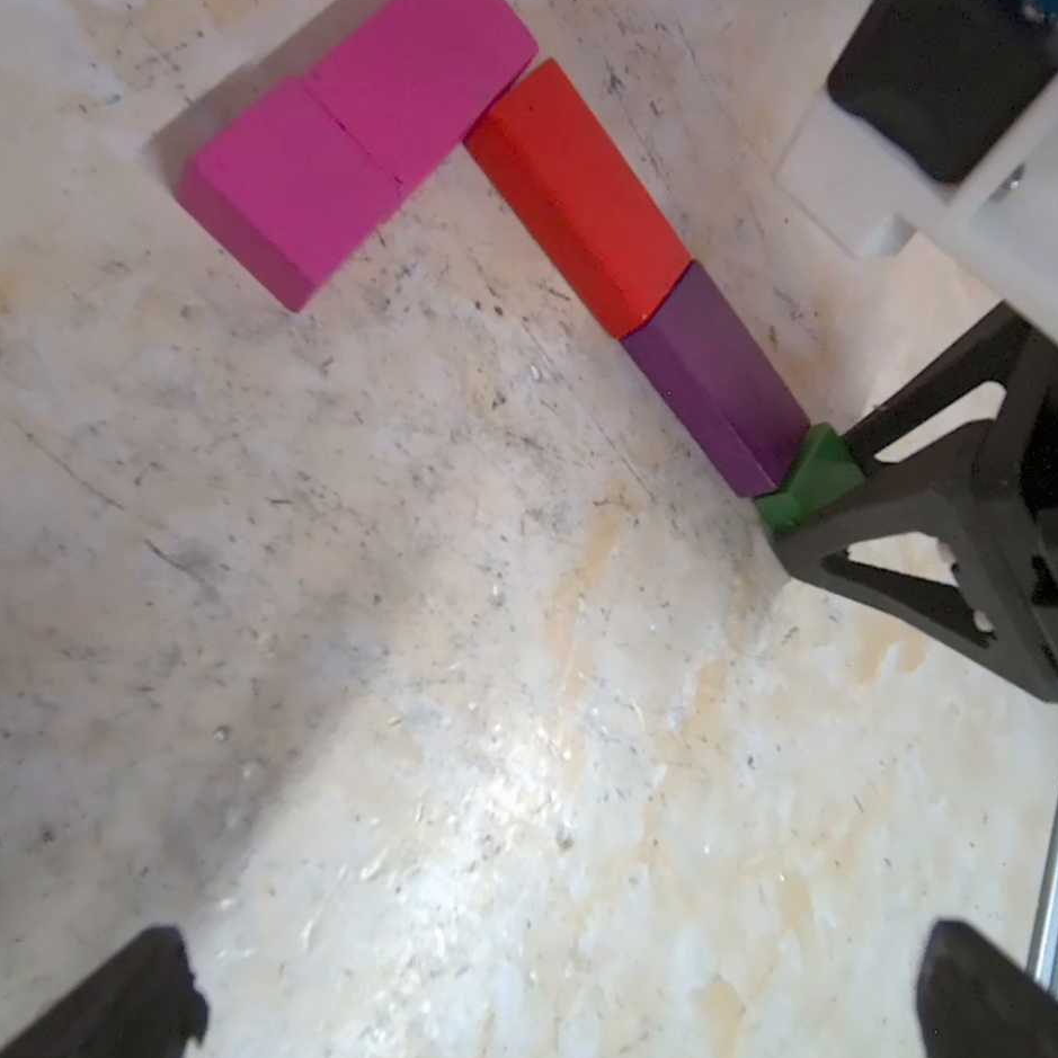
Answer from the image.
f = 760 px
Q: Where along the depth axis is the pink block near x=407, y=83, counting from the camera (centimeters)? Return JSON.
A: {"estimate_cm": 16.3}
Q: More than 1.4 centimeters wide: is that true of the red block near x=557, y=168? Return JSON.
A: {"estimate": true}
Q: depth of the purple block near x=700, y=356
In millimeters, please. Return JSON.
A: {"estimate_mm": 206}
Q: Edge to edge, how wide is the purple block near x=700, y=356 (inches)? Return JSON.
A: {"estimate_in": 1.2}
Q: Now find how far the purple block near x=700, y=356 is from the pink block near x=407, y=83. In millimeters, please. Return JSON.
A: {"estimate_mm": 95}
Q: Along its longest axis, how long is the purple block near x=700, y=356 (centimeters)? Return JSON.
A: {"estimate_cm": 5.9}
